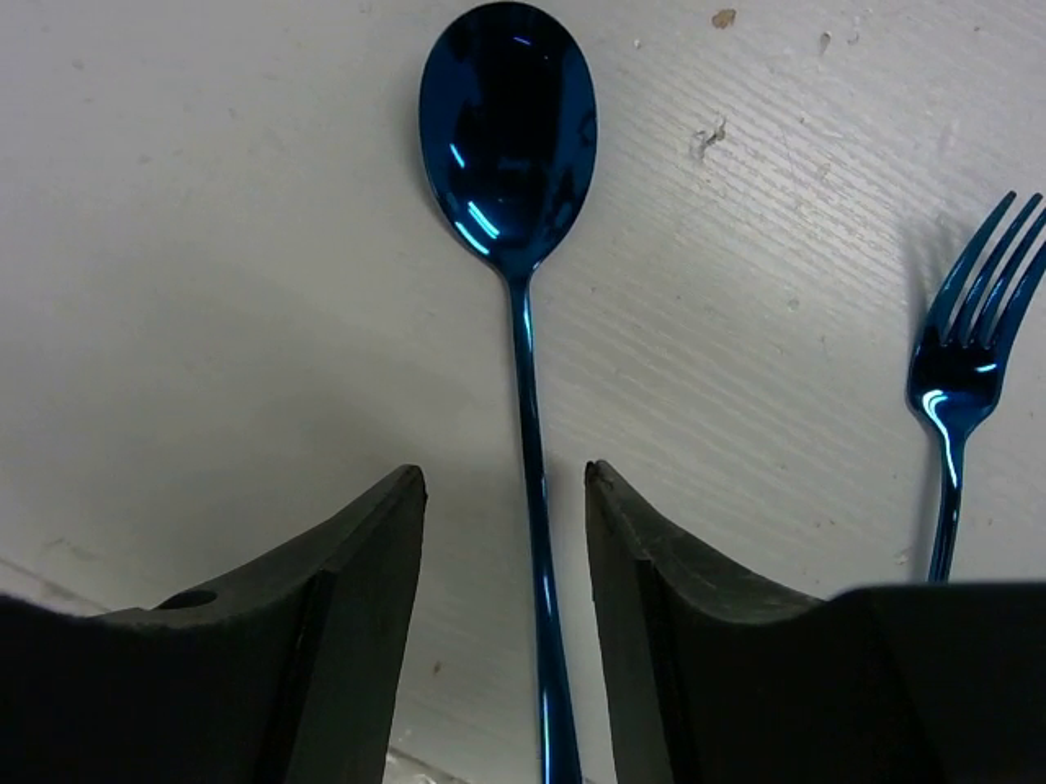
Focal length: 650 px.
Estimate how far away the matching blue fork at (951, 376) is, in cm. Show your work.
Physical size ≈ 2.3 cm
Edge pixels: (911, 364), (1001, 392)
Size in pixels = √((1001 − 911)² + (392 − 364)²) = 94 px
Distance from the camera = focal length × physical size / size in pixels = 650 × 2.3 / 94 = 15.9 cm
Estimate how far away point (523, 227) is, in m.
0.151
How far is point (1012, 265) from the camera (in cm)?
15.7
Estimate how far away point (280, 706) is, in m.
0.067
